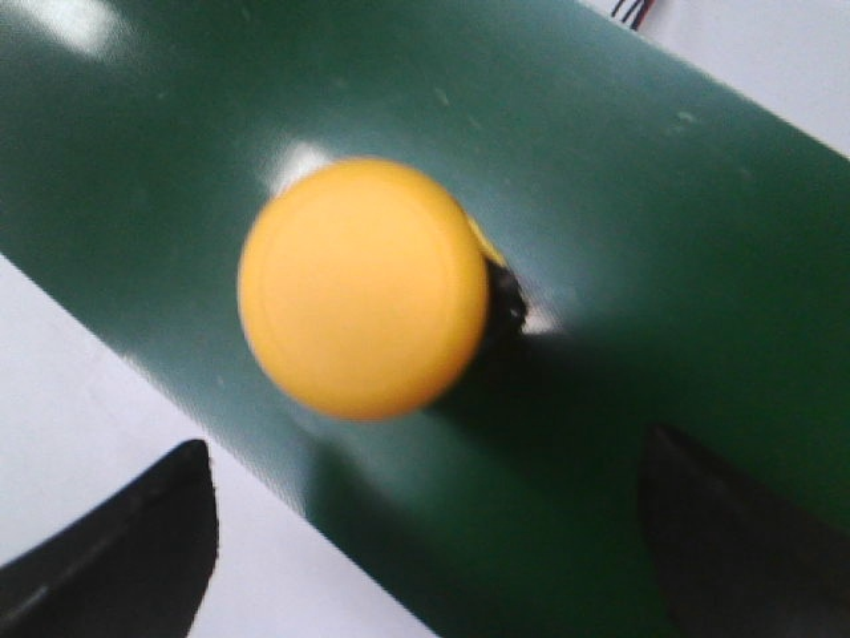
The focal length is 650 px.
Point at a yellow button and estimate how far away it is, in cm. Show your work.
Pixel: (364, 271)
Edges: (307, 178), (421, 406)
Size in the image = √((421 - 307)² + (406 - 178)²) = 255 px
Real size ≈ 3.6 cm
Distance = focal length · real size / size in the image = 650 · 3.6 / 255 = 9.2 cm
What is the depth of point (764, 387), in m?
0.15
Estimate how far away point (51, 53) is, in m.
0.19
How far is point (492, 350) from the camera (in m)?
0.17
